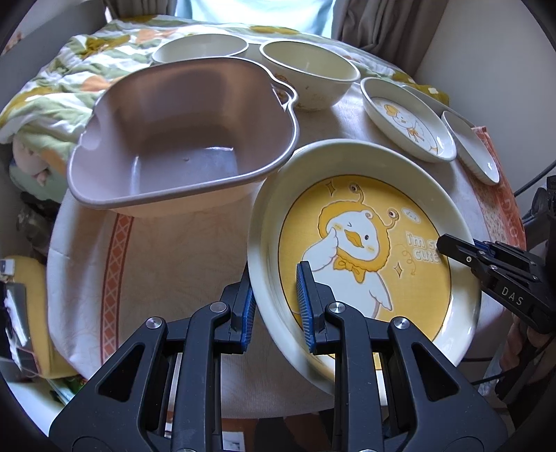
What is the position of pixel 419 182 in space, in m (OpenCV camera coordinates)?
(0.125, -0.027, 0.159)

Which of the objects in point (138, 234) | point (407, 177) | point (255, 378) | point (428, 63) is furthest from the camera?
point (428, 63)

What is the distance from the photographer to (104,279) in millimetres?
112

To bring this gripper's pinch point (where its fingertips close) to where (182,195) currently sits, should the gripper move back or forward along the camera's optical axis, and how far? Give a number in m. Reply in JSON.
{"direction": "back", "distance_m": 0.045}

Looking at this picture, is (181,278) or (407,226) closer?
(181,278)

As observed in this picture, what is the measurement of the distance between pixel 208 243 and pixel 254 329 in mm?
66

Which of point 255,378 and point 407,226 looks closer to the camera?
point 255,378

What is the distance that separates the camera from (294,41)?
0.697 feet

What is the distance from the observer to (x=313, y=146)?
0.142 meters

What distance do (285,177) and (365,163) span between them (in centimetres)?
7.7

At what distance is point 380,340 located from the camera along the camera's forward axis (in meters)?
0.064

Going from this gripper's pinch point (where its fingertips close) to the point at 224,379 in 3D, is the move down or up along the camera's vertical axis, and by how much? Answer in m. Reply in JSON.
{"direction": "down", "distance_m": 0.069}

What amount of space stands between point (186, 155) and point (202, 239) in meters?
0.078

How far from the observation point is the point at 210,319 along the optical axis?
72 mm

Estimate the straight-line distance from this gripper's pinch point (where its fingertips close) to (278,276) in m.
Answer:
0.014

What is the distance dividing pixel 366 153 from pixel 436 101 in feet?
1.093

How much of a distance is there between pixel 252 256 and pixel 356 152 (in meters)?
0.118

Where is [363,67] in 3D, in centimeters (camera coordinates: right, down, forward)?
(30.3, -51.7, 59.1)

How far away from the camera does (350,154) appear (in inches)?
6.27

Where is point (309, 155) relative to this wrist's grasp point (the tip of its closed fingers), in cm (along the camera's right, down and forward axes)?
(2.1, -7.4, 1.1)

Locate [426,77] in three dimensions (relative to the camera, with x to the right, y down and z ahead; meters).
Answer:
(0.979, -0.892, 0.939)

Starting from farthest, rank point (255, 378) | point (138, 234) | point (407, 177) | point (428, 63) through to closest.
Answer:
point (428, 63)
point (407, 177)
point (138, 234)
point (255, 378)

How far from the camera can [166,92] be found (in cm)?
15.7

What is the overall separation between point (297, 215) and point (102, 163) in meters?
0.146

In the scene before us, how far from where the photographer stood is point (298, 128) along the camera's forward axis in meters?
0.118

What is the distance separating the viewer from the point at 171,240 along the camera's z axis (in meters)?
0.137
